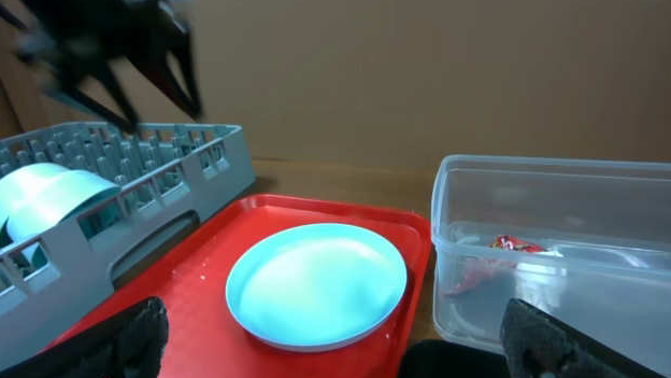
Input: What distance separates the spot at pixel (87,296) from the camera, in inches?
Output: 14.5
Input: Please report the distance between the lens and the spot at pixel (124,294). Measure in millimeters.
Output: 369
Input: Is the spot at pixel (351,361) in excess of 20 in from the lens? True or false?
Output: False
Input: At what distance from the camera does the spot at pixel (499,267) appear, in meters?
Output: 0.244
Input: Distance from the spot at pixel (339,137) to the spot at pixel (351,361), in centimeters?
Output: 43.6
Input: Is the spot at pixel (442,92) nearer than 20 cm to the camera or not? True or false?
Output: False
